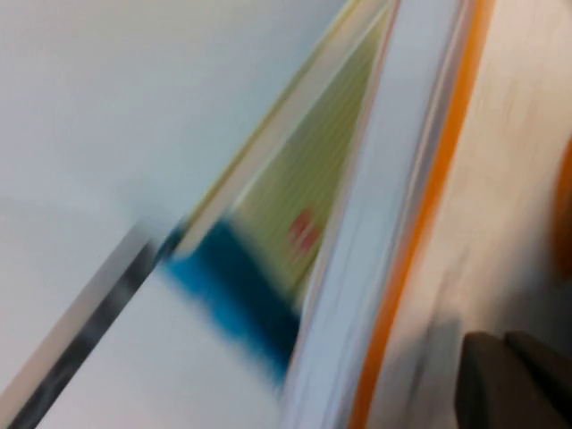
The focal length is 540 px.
depth at the point at column 84, row 100 (millimetres): 572
distance camera to the point at column 63, row 406 (millimetres): 550
the point at column 493, row 358 depth value (millimetres): 101
farther one between the point at column 206, row 57 and the point at column 18, row 51: point at column 18, row 51
